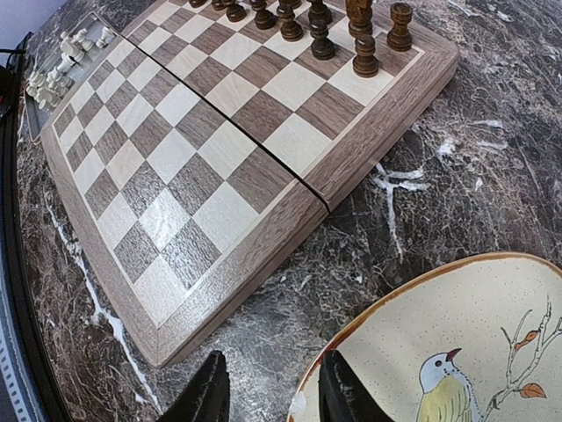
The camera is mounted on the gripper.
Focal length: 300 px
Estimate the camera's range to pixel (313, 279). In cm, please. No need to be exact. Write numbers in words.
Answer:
Seventeen centimetres.
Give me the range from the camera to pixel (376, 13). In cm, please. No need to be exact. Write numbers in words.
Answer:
Eighteen centimetres.
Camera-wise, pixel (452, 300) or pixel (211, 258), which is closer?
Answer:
Pixel (452, 300).
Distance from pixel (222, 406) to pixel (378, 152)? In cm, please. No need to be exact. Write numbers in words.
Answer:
Fifteen centimetres.
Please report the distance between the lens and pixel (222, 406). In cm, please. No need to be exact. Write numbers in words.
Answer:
Nine centimetres.
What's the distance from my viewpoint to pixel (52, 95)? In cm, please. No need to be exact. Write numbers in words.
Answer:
Twenty-eight centimetres.
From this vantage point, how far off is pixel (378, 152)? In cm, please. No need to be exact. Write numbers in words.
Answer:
Sixteen centimetres.
